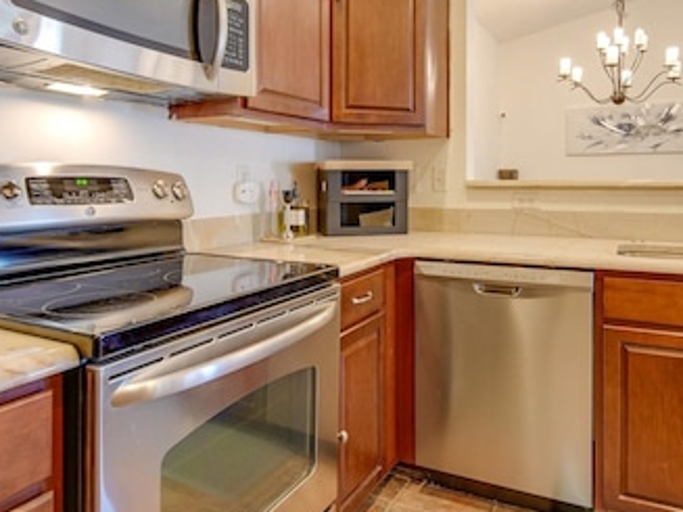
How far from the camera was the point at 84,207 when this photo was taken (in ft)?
4.74

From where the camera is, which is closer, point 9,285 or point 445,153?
point 9,285

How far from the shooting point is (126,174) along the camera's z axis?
1571 mm

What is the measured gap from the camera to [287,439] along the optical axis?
4.58 ft

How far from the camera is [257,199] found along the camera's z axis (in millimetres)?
2160

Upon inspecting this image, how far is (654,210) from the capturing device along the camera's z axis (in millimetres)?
2061

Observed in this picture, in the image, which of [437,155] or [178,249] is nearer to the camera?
[178,249]

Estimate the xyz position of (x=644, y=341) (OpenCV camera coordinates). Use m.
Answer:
(0.91, 0.24, 1.62)

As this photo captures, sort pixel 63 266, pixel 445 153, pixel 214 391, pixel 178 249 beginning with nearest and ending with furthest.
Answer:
1. pixel 214 391
2. pixel 63 266
3. pixel 178 249
4. pixel 445 153

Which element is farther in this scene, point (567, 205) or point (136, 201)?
point (567, 205)

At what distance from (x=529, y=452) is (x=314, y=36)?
5.27 feet

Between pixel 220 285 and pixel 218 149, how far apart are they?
2.78 feet

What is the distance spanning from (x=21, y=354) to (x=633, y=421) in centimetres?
163

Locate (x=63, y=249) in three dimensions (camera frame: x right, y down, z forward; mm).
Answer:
(-686, -29, 1415)

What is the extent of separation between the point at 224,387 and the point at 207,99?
0.91 m

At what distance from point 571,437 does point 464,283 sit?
58cm

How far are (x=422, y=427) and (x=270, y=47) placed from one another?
1415 millimetres

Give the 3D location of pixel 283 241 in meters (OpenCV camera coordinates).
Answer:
(-0.22, -0.07, 2.14)

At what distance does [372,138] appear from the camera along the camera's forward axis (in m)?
2.51

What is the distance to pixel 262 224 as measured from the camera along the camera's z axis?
2189 mm

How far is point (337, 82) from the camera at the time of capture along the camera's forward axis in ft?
6.73

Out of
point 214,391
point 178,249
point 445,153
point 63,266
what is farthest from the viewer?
point 445,153

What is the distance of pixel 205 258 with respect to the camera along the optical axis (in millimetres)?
1682
